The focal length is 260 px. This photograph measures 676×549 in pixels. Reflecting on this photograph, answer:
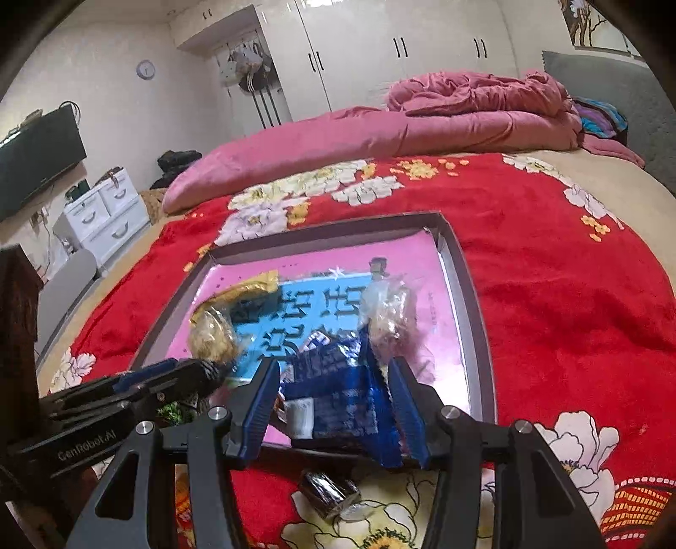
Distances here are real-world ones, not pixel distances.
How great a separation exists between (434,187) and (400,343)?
25.4 centimetres

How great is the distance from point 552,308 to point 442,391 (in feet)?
0.378

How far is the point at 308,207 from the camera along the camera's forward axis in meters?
0.355

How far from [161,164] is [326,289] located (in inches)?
92.71

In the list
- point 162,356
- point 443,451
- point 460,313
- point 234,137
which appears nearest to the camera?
point 443,451

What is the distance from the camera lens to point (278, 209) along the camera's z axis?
38.8cm

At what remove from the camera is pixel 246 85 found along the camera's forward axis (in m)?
2.262

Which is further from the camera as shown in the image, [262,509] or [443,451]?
[262,509]

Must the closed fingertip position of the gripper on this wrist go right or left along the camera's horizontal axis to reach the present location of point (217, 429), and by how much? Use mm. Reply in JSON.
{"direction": "left", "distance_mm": 37}

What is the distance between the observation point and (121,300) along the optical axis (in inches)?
14.16

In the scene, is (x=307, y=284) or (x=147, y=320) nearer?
(x=307, y=284)

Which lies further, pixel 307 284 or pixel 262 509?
pixel 307 284

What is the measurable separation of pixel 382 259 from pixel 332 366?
0.158 meters

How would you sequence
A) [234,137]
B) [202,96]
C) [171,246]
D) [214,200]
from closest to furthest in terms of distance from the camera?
[171,246]
[214,200]
[202,96]
[234,137]

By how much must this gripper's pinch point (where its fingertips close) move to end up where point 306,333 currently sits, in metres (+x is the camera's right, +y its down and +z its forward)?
(-0.025, -0.005, 0.084)

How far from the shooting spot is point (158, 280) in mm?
363

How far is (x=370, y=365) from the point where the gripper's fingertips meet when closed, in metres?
0.022

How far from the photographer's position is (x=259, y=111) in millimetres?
2537

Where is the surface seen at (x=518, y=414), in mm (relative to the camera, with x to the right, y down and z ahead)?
(111, 72, 116)

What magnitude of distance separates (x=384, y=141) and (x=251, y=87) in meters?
3.030

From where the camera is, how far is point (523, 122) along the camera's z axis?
44.9 cm

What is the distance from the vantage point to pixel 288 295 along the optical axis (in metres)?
0.255

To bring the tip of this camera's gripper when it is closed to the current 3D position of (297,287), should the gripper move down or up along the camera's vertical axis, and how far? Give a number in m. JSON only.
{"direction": "up", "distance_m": 0.045}

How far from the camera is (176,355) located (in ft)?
0.763

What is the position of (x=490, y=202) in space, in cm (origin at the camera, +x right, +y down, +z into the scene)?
(19.2, -11.6, 26.5)

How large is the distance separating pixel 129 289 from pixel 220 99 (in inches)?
130.94

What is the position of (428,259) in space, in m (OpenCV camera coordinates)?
(0.088, -0.035, 0.234)
